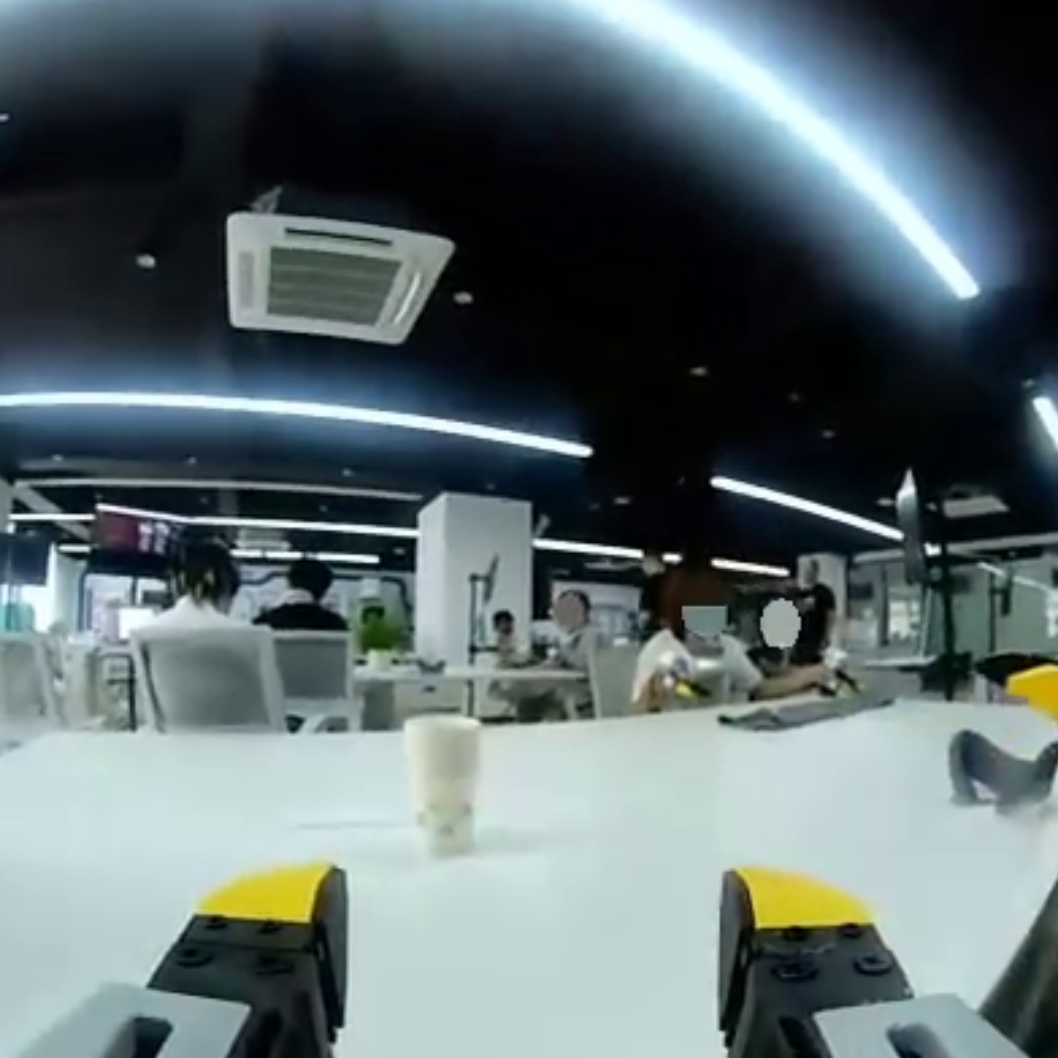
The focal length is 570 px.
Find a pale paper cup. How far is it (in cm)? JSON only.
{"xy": [442, 783], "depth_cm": 52.3}
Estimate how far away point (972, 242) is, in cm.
160.1
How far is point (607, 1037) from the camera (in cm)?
24.5
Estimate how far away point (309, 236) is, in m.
1.676
